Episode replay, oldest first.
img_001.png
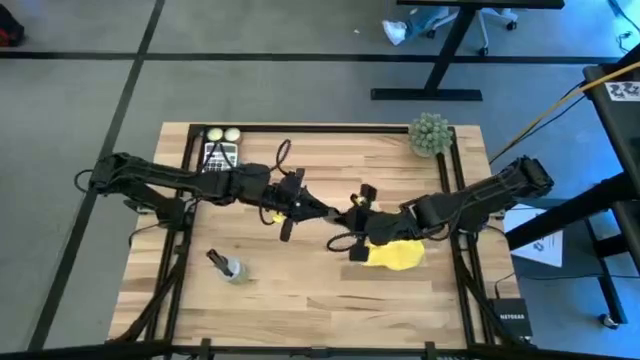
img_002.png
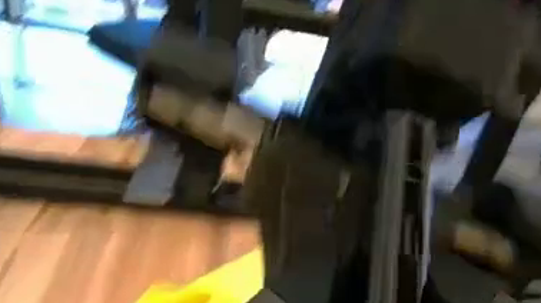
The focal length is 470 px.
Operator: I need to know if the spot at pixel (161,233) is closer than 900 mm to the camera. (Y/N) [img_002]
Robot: Y.
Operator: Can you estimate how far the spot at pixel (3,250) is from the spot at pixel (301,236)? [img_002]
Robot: 471 mm.
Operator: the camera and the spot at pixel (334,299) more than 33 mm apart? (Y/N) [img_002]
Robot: Y.
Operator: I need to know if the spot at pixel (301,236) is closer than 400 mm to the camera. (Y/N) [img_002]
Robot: Y.
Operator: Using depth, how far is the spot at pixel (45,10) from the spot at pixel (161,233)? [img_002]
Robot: 2853 mm.
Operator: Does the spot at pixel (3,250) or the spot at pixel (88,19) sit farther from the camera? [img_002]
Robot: The spot at pixel (88,19).
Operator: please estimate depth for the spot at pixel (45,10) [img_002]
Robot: 3005 mm.
